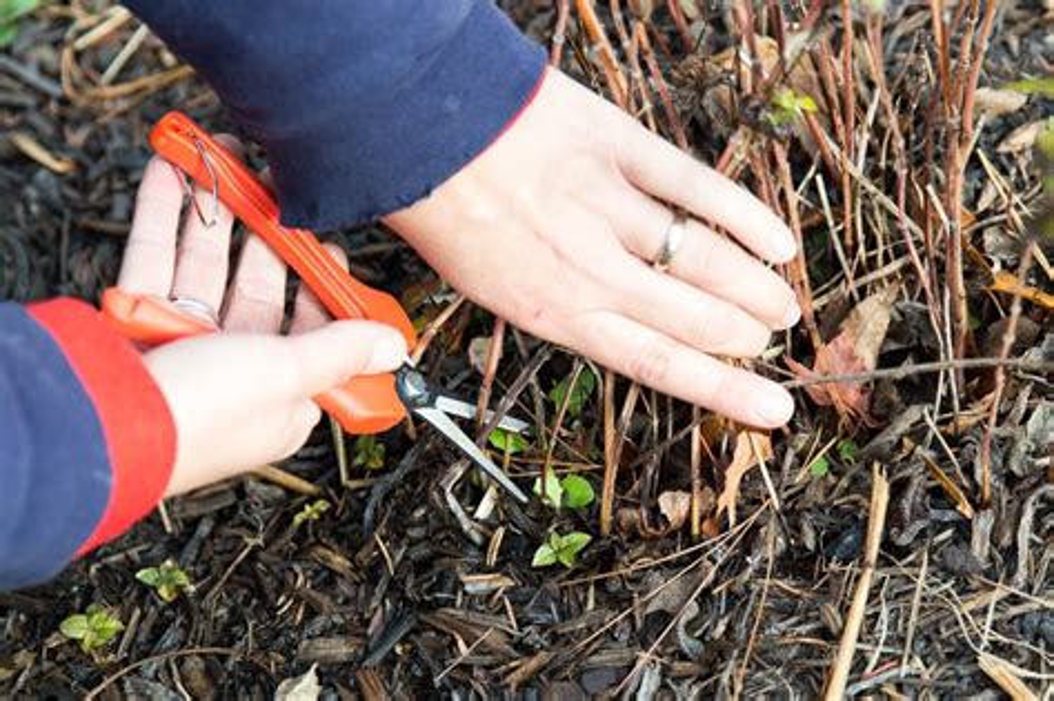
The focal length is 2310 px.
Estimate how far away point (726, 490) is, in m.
0.811
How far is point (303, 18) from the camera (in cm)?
75.7
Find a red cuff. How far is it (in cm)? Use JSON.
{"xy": [116, 412], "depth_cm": 71.4}
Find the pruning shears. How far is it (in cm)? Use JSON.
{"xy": [319, 277], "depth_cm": 83.1}
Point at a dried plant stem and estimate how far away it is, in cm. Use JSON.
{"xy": [1001, 377], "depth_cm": 79.5}
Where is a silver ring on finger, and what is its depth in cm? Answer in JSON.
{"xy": [670, 243], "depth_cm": 80.5}
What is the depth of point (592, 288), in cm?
80.3
